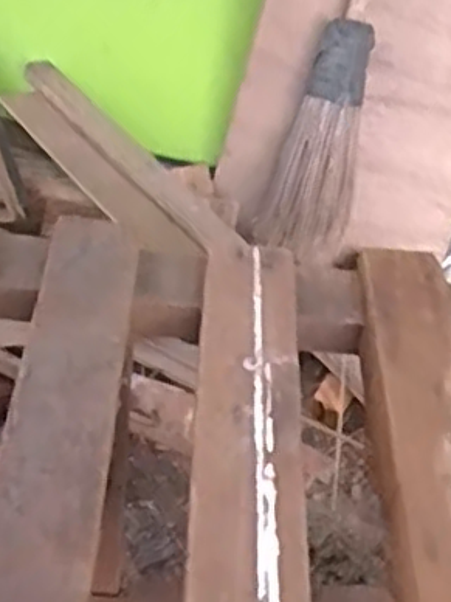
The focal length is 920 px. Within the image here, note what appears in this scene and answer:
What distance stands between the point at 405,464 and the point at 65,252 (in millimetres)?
256

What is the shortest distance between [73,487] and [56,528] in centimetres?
2.4

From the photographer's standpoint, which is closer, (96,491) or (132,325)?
(96,491)

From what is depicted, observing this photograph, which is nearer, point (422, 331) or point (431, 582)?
point (431, 582)

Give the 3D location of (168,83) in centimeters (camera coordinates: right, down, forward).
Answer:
(-8.7, -32.9, 137.0)

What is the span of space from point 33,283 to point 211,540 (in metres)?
0.22

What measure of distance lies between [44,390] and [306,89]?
0.78 m

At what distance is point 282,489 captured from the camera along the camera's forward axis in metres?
0.50

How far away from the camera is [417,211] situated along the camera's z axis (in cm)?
123.1

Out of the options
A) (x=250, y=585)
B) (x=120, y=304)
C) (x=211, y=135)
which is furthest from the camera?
(x=211, y=135)

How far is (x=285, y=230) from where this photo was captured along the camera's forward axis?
3.793 feet

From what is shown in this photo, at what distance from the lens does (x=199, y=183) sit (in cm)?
121.7

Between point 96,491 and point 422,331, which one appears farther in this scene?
point 422,331

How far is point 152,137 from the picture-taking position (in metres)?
1.39

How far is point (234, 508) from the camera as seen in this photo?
19.05 inches

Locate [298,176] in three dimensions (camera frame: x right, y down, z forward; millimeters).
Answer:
(90, -156, 1152)

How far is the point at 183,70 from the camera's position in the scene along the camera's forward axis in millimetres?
1366

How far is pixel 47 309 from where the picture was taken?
57.3cm

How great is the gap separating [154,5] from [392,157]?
16.45 inches

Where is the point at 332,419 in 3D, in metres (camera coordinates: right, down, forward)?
(0.120, 0.134, 1.071)

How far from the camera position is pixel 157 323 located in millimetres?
613

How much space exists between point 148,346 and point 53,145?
30.2cm

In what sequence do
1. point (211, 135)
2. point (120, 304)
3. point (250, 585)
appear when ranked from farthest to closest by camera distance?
point (211, 135), point (120, 304), point (250, 585)
